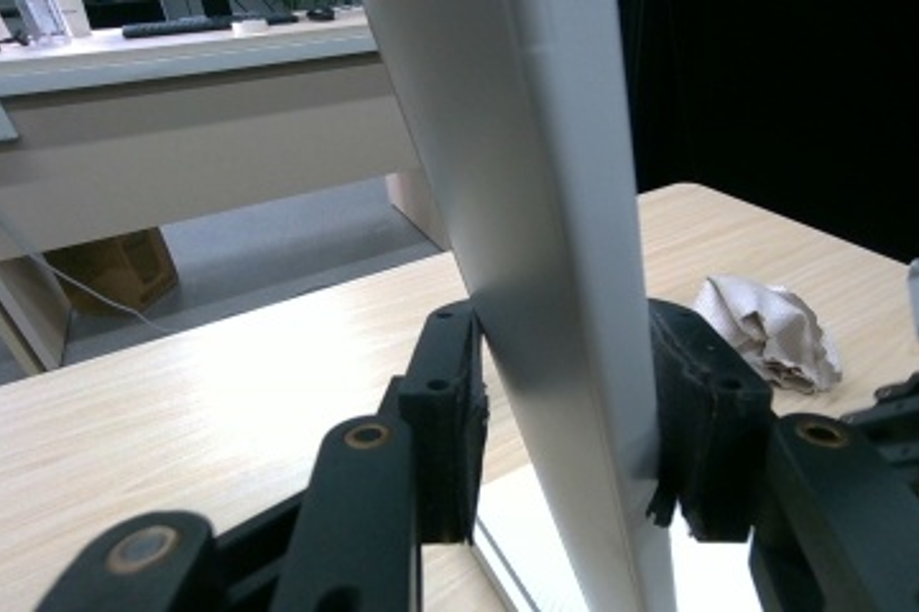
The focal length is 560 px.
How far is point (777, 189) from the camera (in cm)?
127.4
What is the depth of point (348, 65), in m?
1.477
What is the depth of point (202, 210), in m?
1.489
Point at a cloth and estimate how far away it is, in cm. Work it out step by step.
Pixel: (756, 314)
Edges: (719, 275), (829, 385)
Size in pixels = √((829 - 719)² + (385 - 275)²) = 156 px
Actual size ≈ 10.7 cm
Distance = focal length × actual size / size in pixels = 560 × 10.7 / 156 = 38.4 cm
